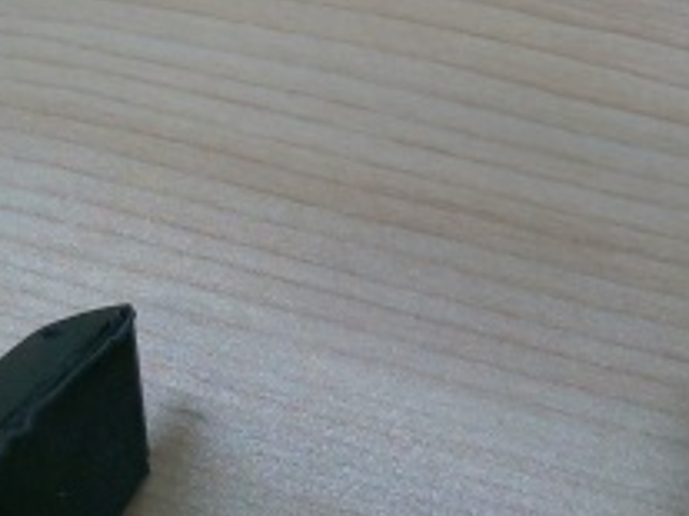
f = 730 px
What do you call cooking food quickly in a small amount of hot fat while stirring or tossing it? Sautéing or stir-frying
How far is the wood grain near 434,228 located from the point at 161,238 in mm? 45 mm
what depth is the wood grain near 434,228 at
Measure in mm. 119 mm
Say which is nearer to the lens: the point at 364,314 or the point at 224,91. the point at 364,314
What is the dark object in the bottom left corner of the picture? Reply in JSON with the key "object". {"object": "black angular piece, probably a gripper finger"}
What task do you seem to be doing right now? No clear task can be made out, as only a bare wooden surface and a dark piece at the edge are in view.
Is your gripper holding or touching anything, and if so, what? No object can be seen being held by the gripper.
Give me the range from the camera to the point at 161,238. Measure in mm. 121 mm
